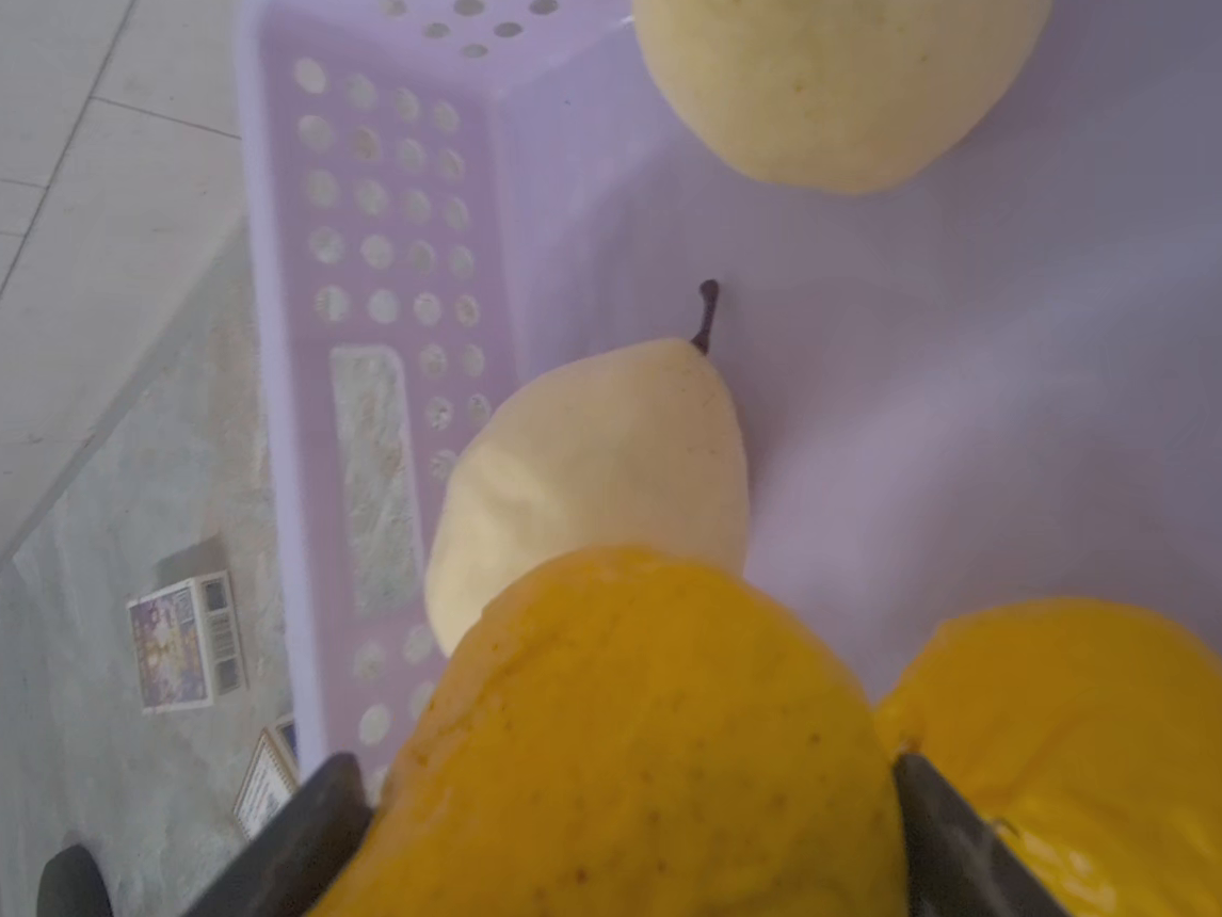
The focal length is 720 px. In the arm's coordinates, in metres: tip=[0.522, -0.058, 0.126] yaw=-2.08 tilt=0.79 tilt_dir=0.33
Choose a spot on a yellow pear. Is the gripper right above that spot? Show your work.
Yellow pear: pixel (641, 809)
Spot straight below the gripper: (878, 604)
Gap right in the image ~ 0.017 m, ignoring height (the point only appears left of the landing spot because of the viewpoint)
Gap up in the image ~ 0.011 m, ignoring height (the point only appears below the landing spot because of the viewpoint)
Image right, in the arm's axes = (cos(yaw), sin(yaw)) = (cos(-2.08), sin(-2.08)) = (-0.487, -0.873)
Image up, in the arm's axes = (-sin(yaw), cos(yaw)) = (0.873, -0.487)
Move = gap right * image right + gap up * image up = 0.017 * (-0.487, -0.873) + 0.011 * (0.873, -0.487) = (0.001, -0.020) m
Goal = tip + move = (0.522, -0.058) + (0.001, -0.020) = (0.523, -0.078) m
Distance to move = sqrt(0.001**2 + (-0.020)**2) = 0.02002 m
Lined up (within 0.02 m)? 0.02002 >= 0.02, so no
